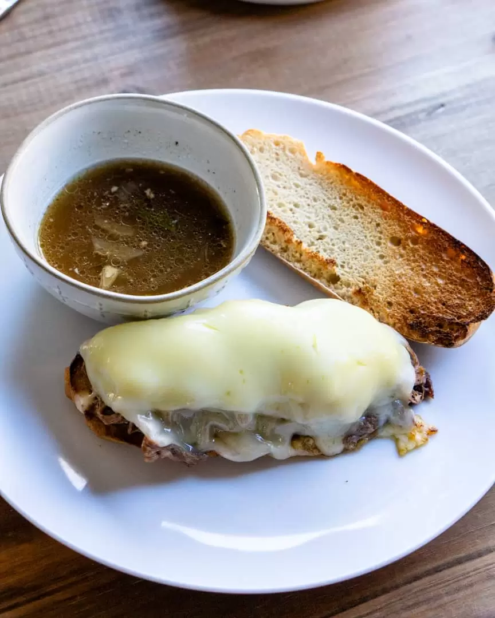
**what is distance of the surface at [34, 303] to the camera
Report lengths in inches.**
18.8

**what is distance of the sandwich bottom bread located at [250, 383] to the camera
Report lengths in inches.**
16.9

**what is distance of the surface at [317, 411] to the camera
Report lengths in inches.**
17.2

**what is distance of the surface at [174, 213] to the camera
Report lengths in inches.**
19.6

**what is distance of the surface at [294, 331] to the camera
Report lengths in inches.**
17.4

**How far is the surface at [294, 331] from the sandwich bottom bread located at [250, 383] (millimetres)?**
34

